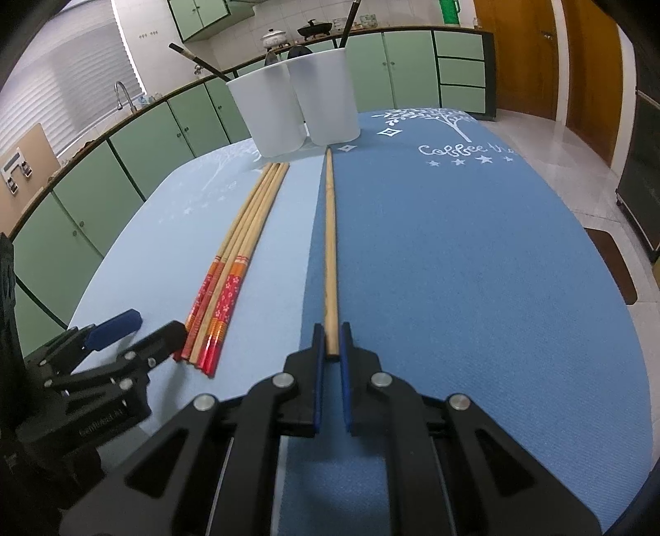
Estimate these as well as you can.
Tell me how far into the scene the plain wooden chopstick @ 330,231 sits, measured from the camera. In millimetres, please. roughly 175 mm
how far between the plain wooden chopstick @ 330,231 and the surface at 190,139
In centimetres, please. roughly 177.9 cm
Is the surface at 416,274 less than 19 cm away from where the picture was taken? yes
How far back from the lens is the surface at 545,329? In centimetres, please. roughly 9.7 cm
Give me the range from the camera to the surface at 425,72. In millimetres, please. roughly 1353 mm
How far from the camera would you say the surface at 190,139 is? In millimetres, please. roughly 1383 mm
